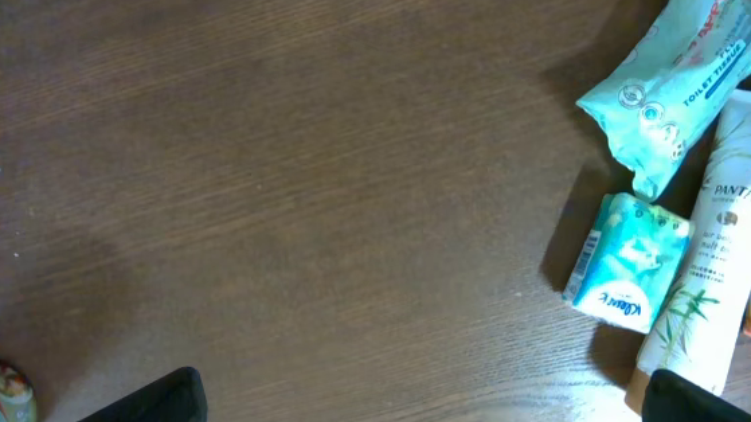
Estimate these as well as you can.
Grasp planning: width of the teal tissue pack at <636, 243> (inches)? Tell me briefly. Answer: Just about 2.1 inches.
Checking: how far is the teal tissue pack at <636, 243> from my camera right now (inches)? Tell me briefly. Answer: Around 10.2 inches.
